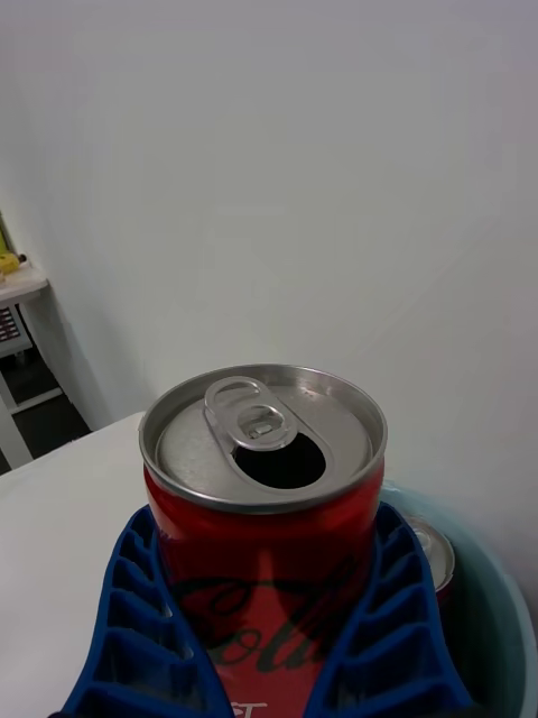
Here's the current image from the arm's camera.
Depth to the spot at (209, 222), please. I need it in inches.
15.8 inches

From the camera's point of view, which is nearer: the spot at (132, 286) or the spot at (485, 25)?
The spot at (485, 25)

distance the spot at (209, 222) and the spot at (447, 486)
I need it in inches.
11.5 inches

From the camera, how far is the spot at (447, 486)? I need it in inches.
11.1 inches

